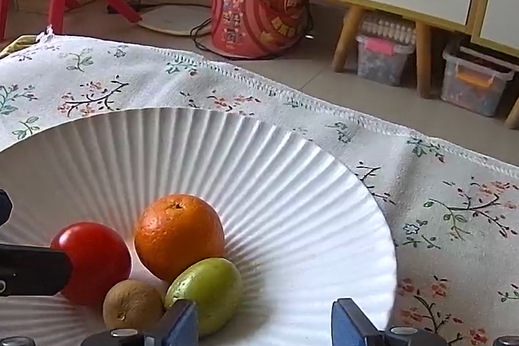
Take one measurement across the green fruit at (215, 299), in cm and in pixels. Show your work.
Real span: about 2.7 cm
Edge pixels: (183, 272), (234, 315)
Span in pixels = sqrt((234 - 183)^2 + (315 - 272)^2) = 67 px
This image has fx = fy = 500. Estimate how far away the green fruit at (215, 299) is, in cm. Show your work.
Depth = focal length * real span / span in pixels = 500 * 2.7 / 67 = 20.1 cm
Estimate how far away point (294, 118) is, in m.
0.354
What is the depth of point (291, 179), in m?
0.252
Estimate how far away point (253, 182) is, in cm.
25.8
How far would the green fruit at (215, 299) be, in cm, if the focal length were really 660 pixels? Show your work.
Depth = focal length * real span / span in pixels = 660 * 2.7 / 67 = 26.6 cm
